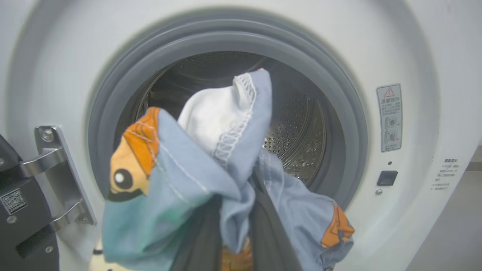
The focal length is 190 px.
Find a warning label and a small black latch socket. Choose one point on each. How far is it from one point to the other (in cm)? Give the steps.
Warning label: pixel (390, 116), depth ≈ 18.9 cm
Small black latch socket: pixel (387, 178), depth ≈ 21.7 cm
Gap in the image plane ≈ 7.3 cm
Depth gap = 21.7 − 18.9 = 2.8 cm
Distance = √(gap in the image plane² + depth gap²) = √(7.3² + 2.8²) = 7.8 cm
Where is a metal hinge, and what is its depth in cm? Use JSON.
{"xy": [56, 177], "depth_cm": 17.8}
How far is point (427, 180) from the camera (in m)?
0.20
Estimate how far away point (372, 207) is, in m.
0.23
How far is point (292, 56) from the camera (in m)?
0.16
